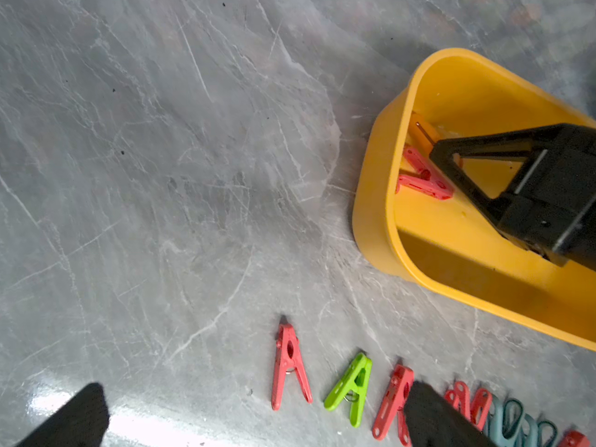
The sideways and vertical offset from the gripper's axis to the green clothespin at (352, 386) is 69 mm to the right and 124 mm down.
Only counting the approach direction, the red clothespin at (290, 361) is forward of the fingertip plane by 97 mm.
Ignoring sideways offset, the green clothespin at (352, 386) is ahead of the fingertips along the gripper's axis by 96 mm.
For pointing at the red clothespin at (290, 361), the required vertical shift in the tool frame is down.
